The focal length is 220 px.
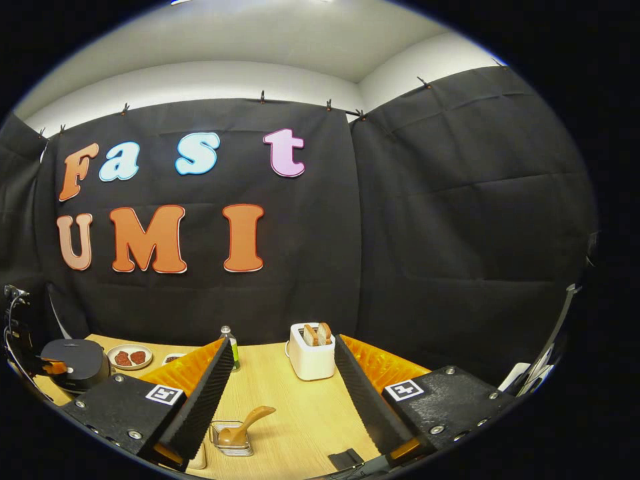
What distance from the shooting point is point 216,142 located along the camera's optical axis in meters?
0.732

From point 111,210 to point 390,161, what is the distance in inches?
49.82

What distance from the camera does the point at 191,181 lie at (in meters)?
0.701

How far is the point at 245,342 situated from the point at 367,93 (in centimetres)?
226.8

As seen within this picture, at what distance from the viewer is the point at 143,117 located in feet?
1.898

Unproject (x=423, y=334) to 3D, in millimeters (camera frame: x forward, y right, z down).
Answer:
(692, 428, 406)

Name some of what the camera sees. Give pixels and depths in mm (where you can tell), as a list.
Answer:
- toaster (311, 353): 503 mm
- cooker (75, 363)

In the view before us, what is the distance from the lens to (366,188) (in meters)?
1.006

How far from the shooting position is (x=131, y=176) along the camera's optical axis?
593mm

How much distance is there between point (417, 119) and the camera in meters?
0.728

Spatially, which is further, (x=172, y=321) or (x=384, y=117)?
(x=384, y=117)

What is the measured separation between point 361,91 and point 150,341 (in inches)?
100.41

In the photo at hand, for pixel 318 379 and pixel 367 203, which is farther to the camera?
pixel 367 203

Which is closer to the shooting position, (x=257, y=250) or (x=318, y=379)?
(x=318, y=379)

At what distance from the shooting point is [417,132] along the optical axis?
2.432 ft

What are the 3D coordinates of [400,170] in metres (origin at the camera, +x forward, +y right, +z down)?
(0.842, 0.362, -0.339)

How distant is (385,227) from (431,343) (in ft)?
1.924

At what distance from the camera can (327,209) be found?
92.2 centimetres
